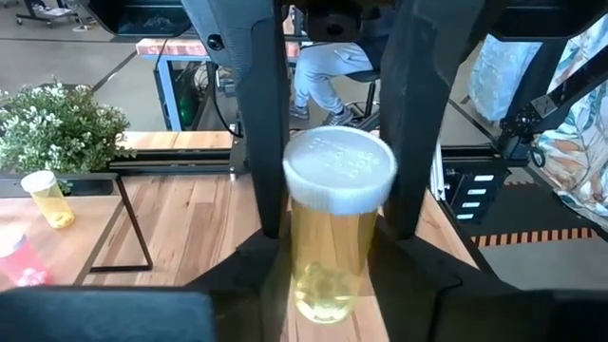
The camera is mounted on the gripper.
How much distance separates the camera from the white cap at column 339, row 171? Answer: From the viewpoint of this photo, the white cap at column 339, row 171 is 3.1 in away.
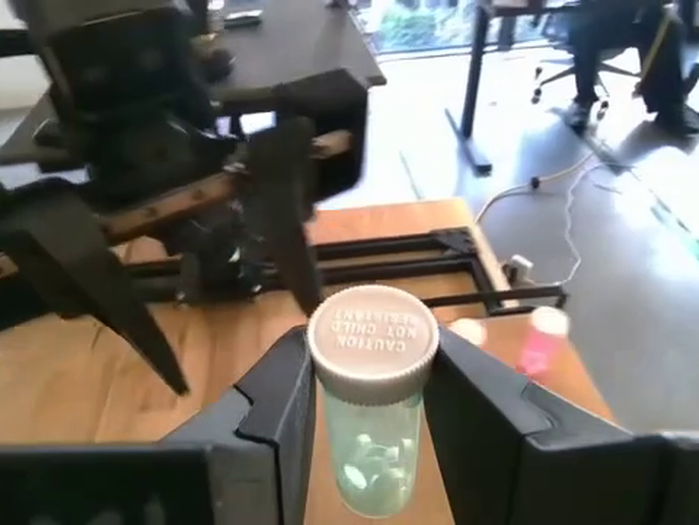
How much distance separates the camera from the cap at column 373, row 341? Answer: From the viewpoint of this photo, the cap at column 373, row 341 is 3.6 in away.
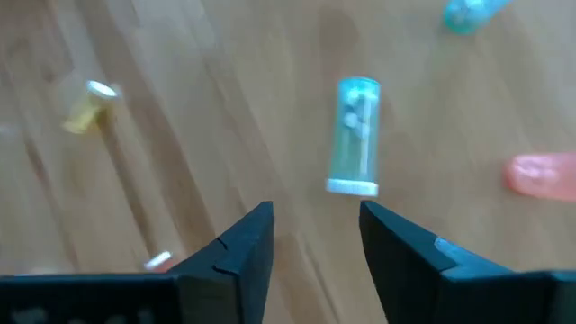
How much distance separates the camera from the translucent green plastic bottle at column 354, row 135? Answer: From the viewpoint of this photo, the translucent green plastic bottle at column 354, row 135 is 6.9 in away.
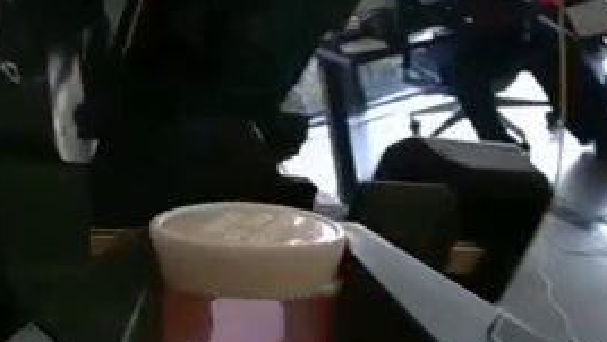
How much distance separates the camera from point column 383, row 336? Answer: From the viewpoint of this photo, point column 383, row 336 is 3.3 in away.
